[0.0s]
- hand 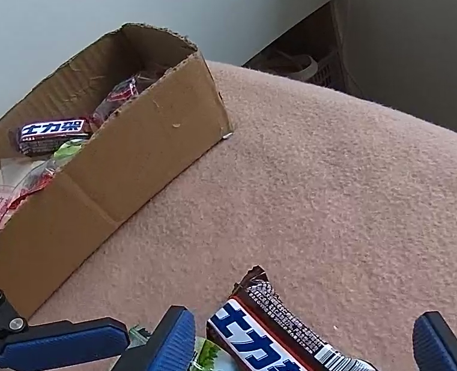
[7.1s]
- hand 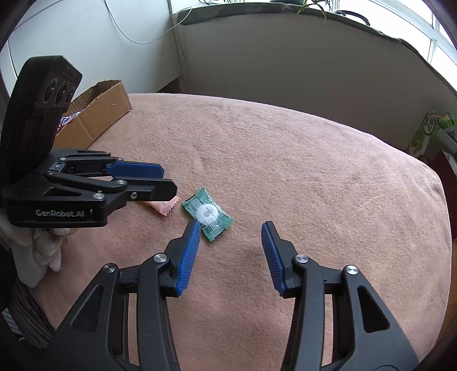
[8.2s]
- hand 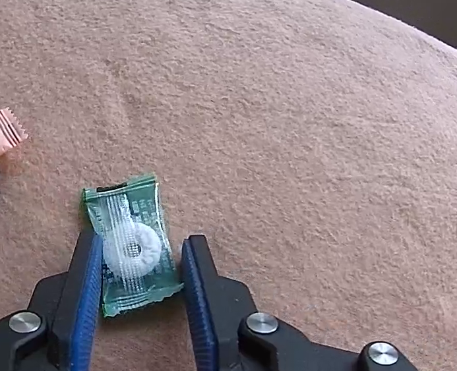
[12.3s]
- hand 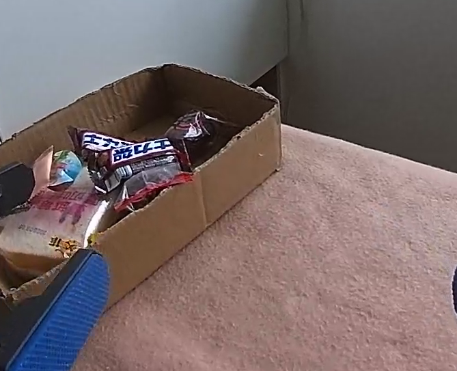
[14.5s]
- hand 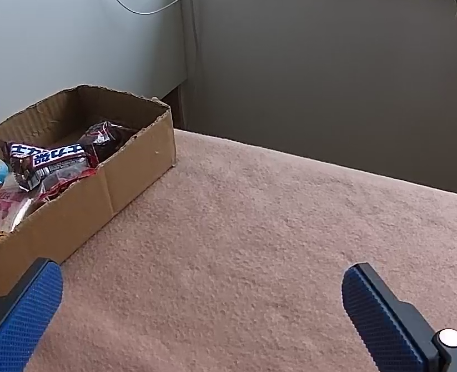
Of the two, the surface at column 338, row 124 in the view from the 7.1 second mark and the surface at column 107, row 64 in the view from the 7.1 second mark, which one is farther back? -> The surface at column 107, row 64 in the view from the 7.1 second mark, by depth.
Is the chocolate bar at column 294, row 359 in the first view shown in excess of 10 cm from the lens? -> yes
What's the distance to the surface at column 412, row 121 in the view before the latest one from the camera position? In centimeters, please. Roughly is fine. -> I'd estimate 77 cm.
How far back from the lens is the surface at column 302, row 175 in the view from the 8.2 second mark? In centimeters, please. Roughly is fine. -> Close to 15 cm.
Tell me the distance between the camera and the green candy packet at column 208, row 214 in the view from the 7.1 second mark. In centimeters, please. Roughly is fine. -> I'd say 14 cm.
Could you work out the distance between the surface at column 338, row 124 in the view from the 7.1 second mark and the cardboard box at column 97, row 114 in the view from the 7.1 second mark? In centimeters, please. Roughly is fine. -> Somewhere around 37 cm.
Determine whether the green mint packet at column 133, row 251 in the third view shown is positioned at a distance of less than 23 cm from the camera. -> yes
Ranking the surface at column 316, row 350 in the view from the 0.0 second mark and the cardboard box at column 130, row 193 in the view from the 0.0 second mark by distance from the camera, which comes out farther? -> The cardboard box at column 130, row 193 in the view from the 0.0 second mark.
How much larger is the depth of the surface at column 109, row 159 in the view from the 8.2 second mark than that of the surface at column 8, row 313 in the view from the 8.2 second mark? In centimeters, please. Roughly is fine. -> Something like 3 cm.
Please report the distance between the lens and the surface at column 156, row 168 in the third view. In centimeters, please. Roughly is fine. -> About 14 cm.
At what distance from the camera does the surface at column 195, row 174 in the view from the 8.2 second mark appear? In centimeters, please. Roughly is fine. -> About 15 cm.
